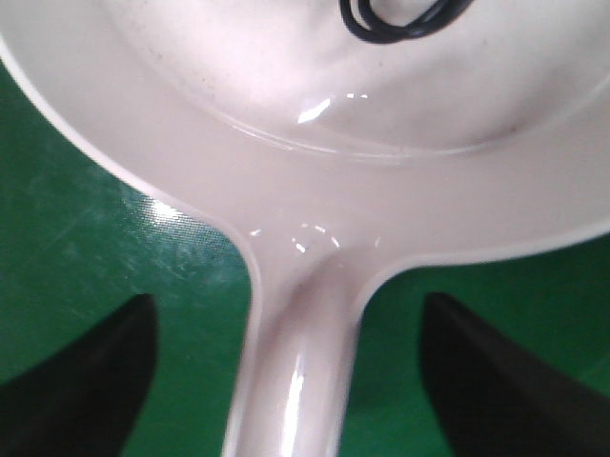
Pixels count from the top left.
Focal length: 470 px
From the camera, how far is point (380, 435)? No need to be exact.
211 millimeters.
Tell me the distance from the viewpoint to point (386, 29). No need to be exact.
137 millimeters.
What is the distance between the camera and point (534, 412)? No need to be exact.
71 millimeters.
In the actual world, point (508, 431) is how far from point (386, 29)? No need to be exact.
107 millimeters.
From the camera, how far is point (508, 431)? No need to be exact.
79 millimeters.
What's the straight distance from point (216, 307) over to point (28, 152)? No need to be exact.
101 millimeters.
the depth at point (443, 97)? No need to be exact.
166 millimeters.
